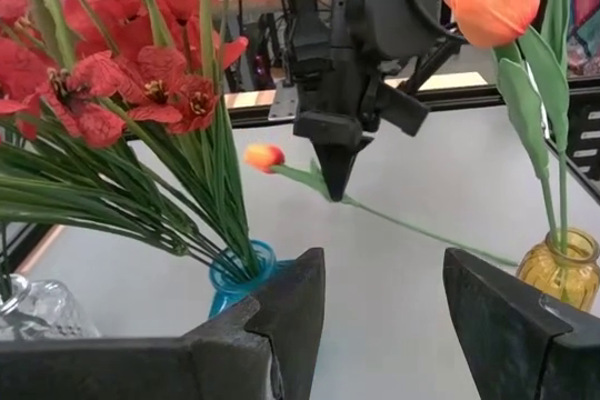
If the orange tulip at pixel (x=495, y=21) had been mistakenly moved to exactly where the small blue vase at pixel (x=232, y=290) is, which way would it need to go back in the image, left or right?
right

Suppose this picture is shown in a mirrored, selfie-style preview. Does the orange tulip at pixel (x=495, y=21) appear on the left or right side of the small blue vase at pixel (x=232, y=290)?
left

Would the orange tulip at pixel (x=495, y=21) need a longer hook than the small blue vase at pixel (x=232, y=290) to pull it in to the camera?
no

If you index the photo as a matrix with rows counted from the top, does the orange tulip at pixel (x=495, y=21) sit in a later row than the small blue vase at pixel (x=232, y=290)?
no

